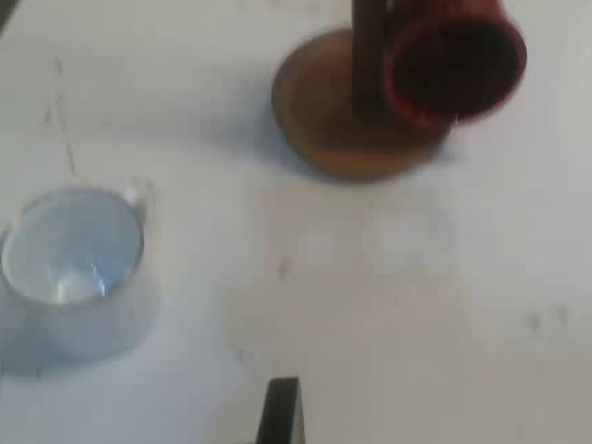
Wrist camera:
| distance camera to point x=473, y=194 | 61.7 centimetres |
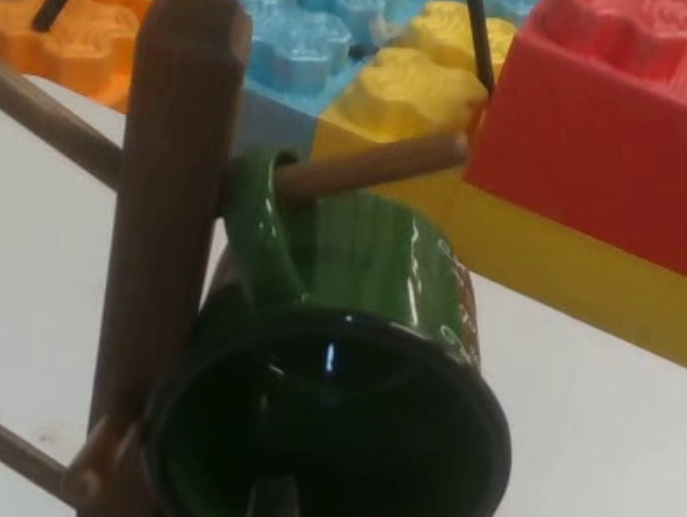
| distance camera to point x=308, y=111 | 101.2 centimetres |
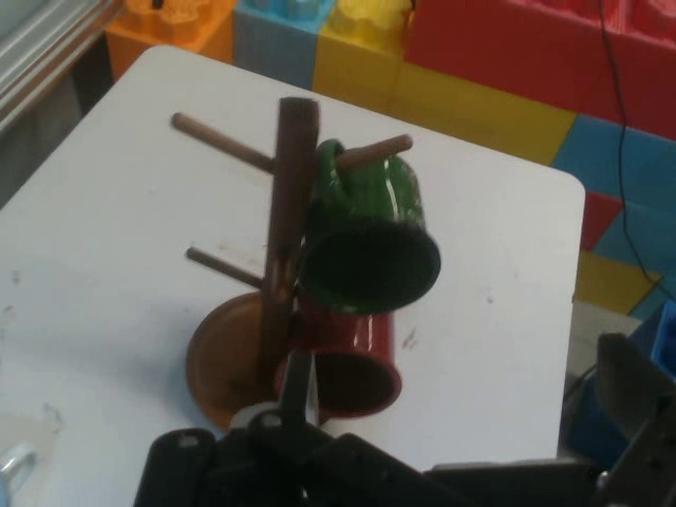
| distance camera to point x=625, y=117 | 102.8 centimetres |
